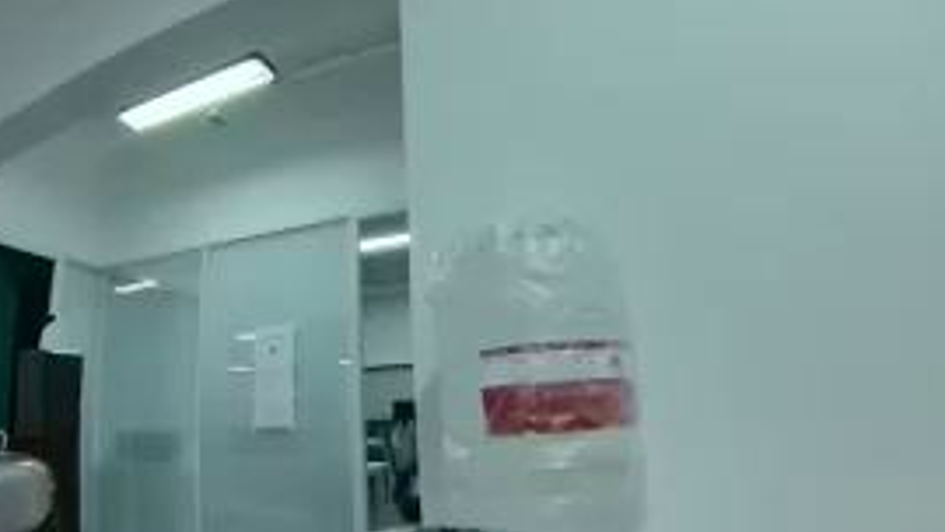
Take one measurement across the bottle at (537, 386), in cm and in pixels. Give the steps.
Real span: about 23.4 cm
Edge pixels: (435, 386), (635, 386)
Span in pixels = 635 - 435 = 200 px
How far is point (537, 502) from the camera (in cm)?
52.4
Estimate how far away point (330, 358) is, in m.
3.038
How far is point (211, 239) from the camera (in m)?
3.477
